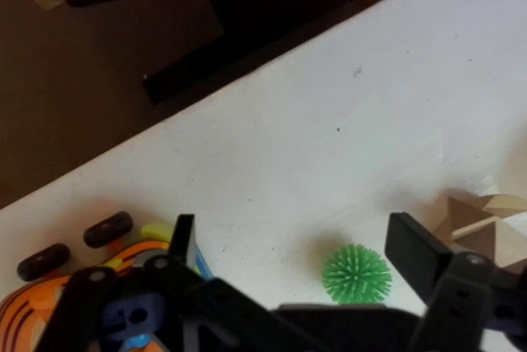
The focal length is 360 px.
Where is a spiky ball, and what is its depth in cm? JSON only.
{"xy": [355, 274], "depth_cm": 20.6}
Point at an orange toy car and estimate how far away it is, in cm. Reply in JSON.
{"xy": [25, 313], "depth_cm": 17.0}
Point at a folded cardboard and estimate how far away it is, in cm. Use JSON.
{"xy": [492, 230], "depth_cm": 19.1}
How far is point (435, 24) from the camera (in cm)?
22.5
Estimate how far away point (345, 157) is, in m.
0.228
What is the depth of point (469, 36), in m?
0.226
